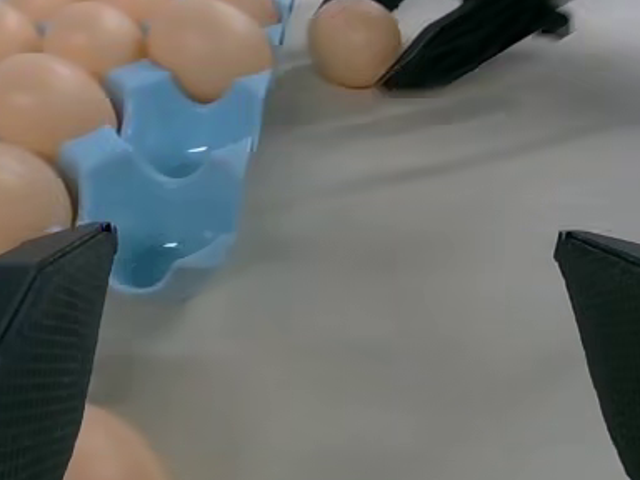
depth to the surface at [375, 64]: 312 mm
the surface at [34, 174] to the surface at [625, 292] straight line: 157 mm
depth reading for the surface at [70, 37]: 238 mm
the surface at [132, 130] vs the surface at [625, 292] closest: the surface at [625, 292]
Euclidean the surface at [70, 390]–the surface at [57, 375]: 6 mm
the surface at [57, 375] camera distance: 77 mm
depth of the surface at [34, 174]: 183 mm
